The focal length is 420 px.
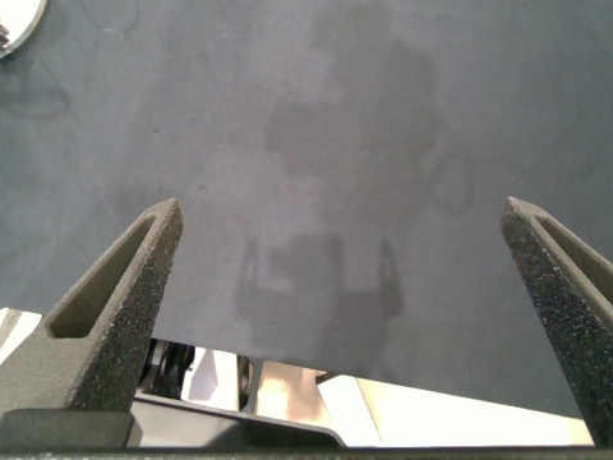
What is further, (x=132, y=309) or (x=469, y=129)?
(x=469, y=129)

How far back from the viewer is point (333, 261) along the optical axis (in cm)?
33.3

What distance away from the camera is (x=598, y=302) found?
0.274 ft

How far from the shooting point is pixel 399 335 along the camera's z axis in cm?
33.4

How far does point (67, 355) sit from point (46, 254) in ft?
1.004

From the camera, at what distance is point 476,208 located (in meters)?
0.334

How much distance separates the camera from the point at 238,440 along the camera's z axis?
14.29 inches

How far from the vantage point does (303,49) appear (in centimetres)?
33.1

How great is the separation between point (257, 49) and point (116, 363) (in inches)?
11.86

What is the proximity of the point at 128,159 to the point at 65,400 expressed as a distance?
0.971 feet

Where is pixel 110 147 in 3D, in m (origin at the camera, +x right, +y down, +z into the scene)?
(-0.157, -0.066, 0.329)

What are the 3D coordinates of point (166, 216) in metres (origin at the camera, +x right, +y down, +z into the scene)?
(-0.038, -0.004, 0.113)

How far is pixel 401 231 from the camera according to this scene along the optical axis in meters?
0.334

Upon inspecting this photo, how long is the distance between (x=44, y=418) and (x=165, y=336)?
286 millimetres

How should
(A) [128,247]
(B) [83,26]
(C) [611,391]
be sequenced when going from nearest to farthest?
(C) [611,391] → (A) [128,247] → (B) [83,26]

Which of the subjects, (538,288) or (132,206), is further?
(132,206)

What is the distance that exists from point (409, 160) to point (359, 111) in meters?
0.056

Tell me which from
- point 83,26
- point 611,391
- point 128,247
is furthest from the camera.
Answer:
point 83,26

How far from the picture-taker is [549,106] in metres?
0.334

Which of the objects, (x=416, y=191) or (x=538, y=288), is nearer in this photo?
(x=538, y=288)

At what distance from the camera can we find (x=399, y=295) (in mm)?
334

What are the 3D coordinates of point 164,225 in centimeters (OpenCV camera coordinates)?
(-3.8, -0.1, 11.1)

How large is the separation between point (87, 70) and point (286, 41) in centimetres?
16.1
